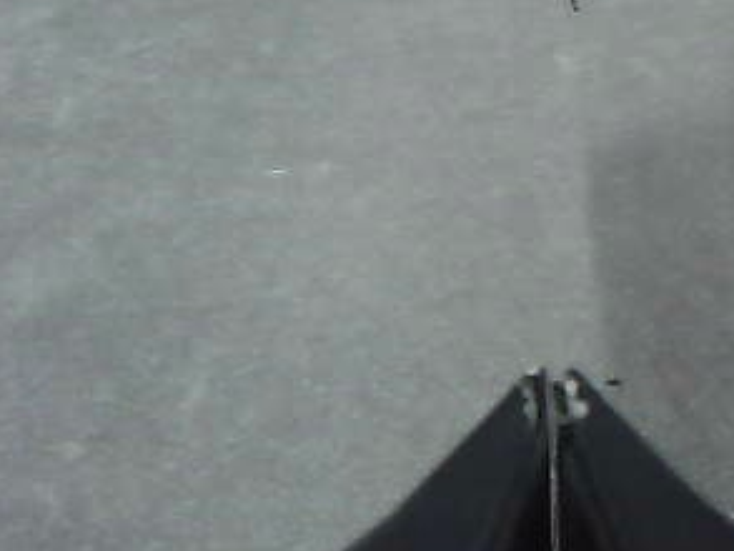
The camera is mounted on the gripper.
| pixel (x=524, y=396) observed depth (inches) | 4.9 |
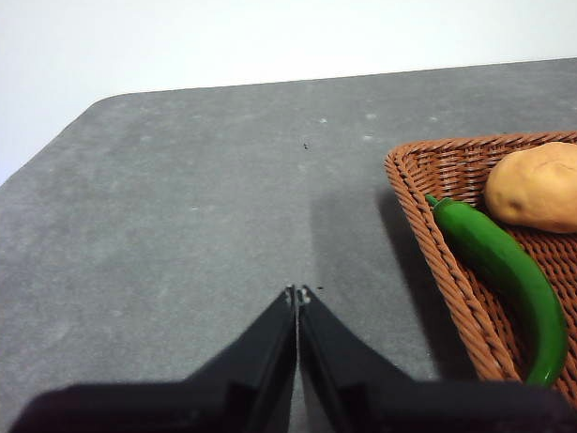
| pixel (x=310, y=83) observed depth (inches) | 28.5 |
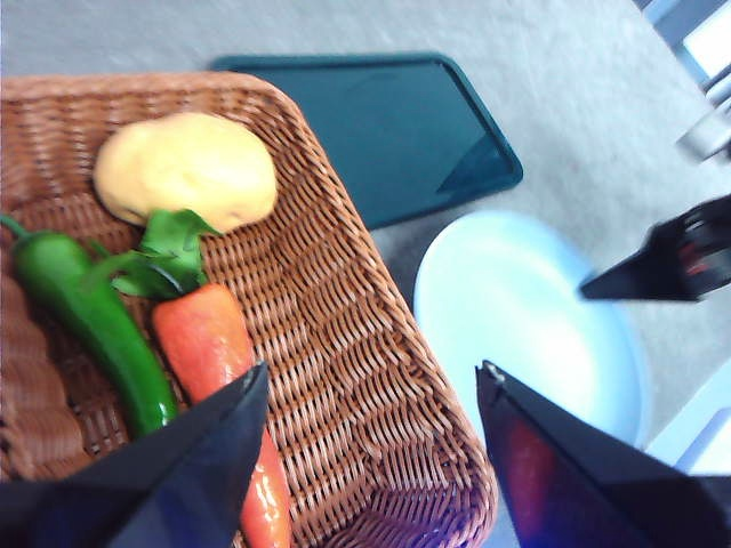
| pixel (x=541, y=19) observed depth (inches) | 27.1 |
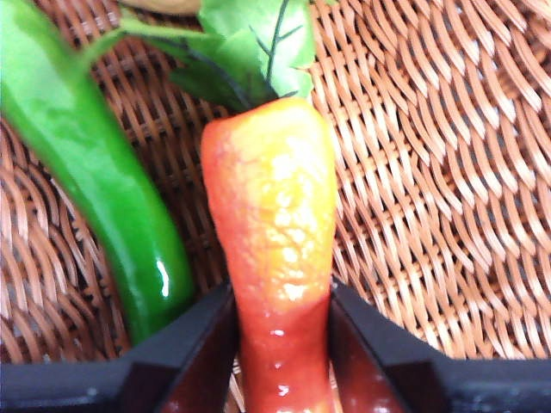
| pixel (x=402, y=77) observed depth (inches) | 5.7 |
